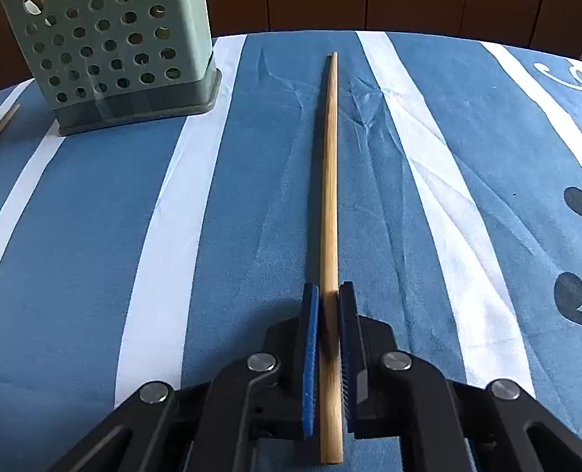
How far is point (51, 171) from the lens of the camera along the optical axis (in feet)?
0.646

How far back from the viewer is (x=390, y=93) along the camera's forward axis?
0.720ft

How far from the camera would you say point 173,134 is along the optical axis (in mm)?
206

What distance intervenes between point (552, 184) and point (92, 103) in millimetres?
305

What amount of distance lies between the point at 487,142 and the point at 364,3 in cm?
124.7

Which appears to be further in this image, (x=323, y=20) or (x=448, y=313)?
(x=323, y=20)

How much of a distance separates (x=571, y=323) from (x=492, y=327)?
4.3 cm

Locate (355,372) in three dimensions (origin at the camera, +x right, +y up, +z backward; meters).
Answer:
(0.014, -0.031, -0.074)

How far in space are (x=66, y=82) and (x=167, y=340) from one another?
0.613 ft

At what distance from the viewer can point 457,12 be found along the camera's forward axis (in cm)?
109.1

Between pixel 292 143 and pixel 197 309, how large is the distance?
0.106 meters

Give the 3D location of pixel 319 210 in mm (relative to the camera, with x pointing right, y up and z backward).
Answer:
(13, 12, -161)

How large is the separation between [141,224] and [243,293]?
6.7 centimetres

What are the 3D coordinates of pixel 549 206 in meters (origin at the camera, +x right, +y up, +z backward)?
(0.141, 0.014, -0.153)

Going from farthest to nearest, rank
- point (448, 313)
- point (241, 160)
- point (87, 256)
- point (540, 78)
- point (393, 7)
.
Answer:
point (393, 7), point (540, 78), point (241, 160), point (87, 256), point (448, 313)

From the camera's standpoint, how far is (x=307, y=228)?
0.156m

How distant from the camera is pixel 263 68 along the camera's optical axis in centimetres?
24.6

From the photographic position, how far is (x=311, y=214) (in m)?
0.160

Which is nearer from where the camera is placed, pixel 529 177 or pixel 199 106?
pixel 529 177

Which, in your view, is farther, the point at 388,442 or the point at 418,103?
the point at 418,103

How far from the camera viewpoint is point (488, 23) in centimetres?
110.7

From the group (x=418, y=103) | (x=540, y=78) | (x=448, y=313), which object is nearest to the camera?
(x=448, y=313)

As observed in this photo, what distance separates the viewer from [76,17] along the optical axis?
0.148 meters
